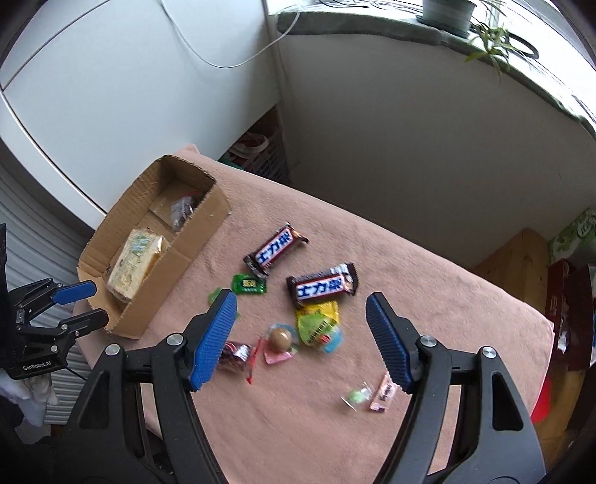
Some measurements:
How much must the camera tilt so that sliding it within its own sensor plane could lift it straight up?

64°

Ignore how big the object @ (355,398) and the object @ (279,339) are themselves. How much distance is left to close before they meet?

8.4 centimeters

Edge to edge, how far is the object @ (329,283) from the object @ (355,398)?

10.3 centimeters

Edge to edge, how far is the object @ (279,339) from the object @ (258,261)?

6.2 centimeters

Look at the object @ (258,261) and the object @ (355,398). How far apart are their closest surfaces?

16.5 centimeters

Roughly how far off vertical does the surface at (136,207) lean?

11°

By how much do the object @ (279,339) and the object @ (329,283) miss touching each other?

2.7 centimeters

